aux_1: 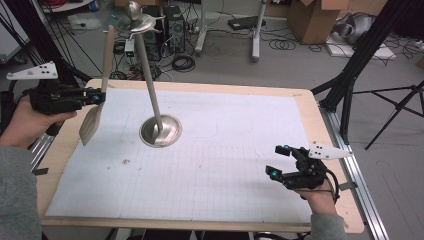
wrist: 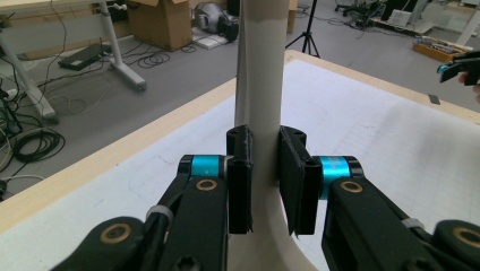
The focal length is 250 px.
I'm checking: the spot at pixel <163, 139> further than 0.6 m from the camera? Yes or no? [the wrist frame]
no
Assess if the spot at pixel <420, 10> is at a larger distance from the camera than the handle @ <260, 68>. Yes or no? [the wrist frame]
yes
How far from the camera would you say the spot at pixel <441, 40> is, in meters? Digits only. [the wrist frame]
2.79
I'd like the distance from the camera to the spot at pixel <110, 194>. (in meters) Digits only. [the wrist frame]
0.36
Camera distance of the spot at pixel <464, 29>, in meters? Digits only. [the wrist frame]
3.01
